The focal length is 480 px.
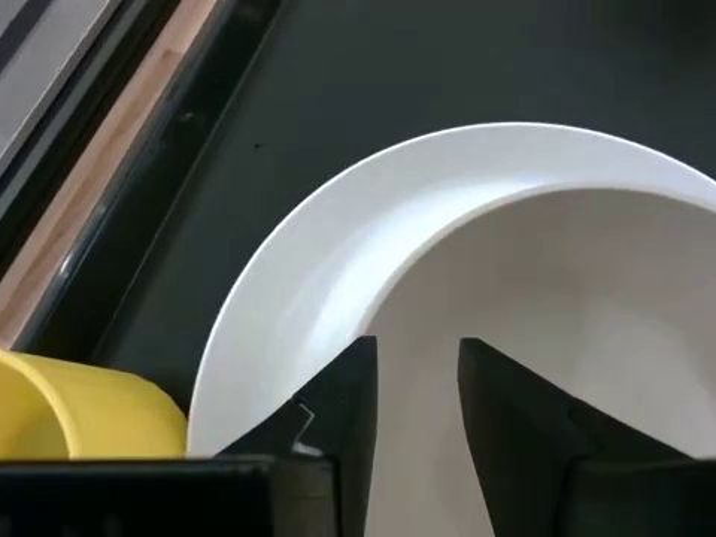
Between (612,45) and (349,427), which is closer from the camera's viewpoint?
(349,427)

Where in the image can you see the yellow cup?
[35, 403]

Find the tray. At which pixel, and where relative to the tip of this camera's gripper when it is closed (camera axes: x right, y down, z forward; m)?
(385,75), offset (0.001, -0.120, 0.140)

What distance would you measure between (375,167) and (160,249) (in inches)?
4.24

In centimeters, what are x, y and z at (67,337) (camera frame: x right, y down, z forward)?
(-12.2, 2.9, 20.6)

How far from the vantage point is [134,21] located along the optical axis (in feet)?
0.822

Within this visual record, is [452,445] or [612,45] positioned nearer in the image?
[452,445]

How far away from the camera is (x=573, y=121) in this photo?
235 millimetres

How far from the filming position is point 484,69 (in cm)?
24.7

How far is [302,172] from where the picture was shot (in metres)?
0.235

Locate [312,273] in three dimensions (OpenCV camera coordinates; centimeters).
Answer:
(-1.8, 0.2, 19.3)

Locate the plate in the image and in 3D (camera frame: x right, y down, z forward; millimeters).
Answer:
(297, 300), at (-23, 13, 190)

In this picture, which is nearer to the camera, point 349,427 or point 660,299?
point 349,427

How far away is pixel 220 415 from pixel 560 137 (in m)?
0.178

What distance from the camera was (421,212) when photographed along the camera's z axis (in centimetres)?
20.7

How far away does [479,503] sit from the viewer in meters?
0.186

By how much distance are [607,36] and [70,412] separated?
28.7 cm

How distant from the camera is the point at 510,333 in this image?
0.193 m

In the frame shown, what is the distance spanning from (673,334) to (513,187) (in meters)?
0.085

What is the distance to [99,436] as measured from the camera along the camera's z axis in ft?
0.420
